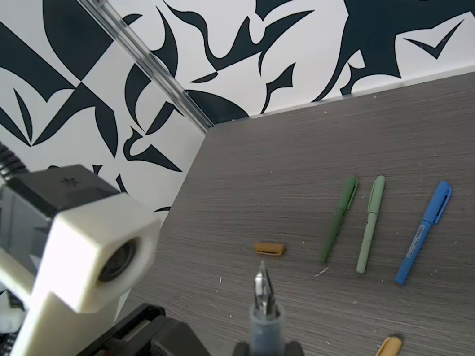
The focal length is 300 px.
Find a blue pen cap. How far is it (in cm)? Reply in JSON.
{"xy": [443, 191], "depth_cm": 38.3}
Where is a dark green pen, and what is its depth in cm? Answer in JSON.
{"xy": [350, 188], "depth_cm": 46.5}
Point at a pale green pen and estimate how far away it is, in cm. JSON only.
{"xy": [377, 189], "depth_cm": 43.5}
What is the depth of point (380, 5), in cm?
48.1
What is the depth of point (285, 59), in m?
0.62
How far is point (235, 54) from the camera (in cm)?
65.8
